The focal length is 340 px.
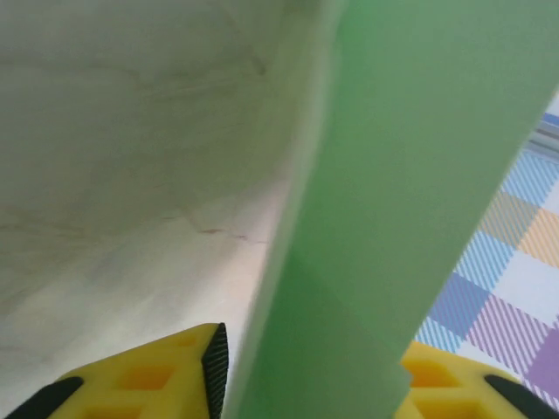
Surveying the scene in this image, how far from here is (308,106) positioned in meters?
0.13

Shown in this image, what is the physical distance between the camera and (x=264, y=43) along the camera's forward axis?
3.59 inches

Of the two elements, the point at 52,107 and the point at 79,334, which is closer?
the point at 52,107

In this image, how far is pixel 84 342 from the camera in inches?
3.71

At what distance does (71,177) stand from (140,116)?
0.02m

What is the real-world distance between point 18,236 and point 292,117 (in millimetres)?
87

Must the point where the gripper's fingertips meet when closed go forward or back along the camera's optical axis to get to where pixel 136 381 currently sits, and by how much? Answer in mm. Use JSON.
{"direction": "back", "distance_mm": 21}

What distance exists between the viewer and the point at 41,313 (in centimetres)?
7.8

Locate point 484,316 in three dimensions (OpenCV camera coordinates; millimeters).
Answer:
(337, 171, 548)

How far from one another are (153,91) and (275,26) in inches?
1.58

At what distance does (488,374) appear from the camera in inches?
2.45

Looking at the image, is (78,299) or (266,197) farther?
(266,197)

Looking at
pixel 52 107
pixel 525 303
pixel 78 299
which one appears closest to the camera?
pixel 52 107

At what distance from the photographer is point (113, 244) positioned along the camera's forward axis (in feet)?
0.28

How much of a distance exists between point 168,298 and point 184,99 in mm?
69

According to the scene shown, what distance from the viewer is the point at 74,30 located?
55mm

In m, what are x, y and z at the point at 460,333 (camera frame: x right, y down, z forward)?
(0.298, 0.198, 0.547)

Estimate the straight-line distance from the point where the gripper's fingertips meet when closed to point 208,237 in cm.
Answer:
4.3

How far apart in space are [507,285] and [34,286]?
2.156ft

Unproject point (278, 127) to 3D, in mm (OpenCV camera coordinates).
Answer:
(1, -29, 117)

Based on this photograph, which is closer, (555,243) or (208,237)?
(208,237)

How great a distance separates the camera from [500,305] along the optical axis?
54.9cm

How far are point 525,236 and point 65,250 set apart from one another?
2.264 ft

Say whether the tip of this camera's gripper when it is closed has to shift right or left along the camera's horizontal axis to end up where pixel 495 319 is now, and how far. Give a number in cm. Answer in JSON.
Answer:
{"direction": "right", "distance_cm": 35.1}

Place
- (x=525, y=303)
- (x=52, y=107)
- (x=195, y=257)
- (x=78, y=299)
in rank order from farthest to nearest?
(x=525, y=303) > (x=195, y=257) > (x=78, y=299) > (x=52, y=107)

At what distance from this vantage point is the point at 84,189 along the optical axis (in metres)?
0.07

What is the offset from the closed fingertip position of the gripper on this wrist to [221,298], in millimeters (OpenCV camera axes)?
(-25, 3, 57)
